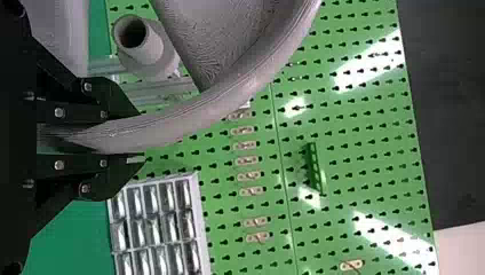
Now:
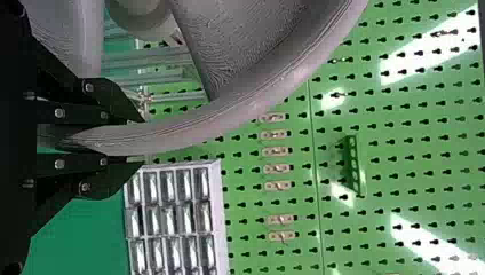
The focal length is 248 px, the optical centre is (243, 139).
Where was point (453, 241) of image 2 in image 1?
[399, 226]
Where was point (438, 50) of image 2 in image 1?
[375, 69]
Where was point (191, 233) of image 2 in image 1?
[176, 241]
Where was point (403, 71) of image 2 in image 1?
[349, 86]
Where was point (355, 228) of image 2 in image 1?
[320, 223]
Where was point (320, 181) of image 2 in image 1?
[288, 184]
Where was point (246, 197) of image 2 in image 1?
[223, 204]
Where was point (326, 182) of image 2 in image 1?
[293, 185]
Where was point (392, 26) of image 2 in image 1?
[338, 49]
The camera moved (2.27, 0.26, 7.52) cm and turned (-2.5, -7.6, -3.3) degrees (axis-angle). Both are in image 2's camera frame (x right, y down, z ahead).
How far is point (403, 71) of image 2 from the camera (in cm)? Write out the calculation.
In image 1: (349, 86)
Lens distortion: small
Corrected for the turn = (349, 86) rotated by (2.5, 7.6, 3.3) degrees = (395, 78)
Disparity in x = 395 - 403 = -8 px, too small to triangulate
Depth ≈ 71.4 cm
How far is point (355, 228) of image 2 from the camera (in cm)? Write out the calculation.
In image 1: (320, 223)
Lens distortion: small
Corrected for the turn = (320, 223) rotated by (2.5, 7.6, 3.3) degrees = (351, 220)
Disparity in y = 220 - 228 = -8 px, too small to triangulate
Depth ≈ 71.3 cm
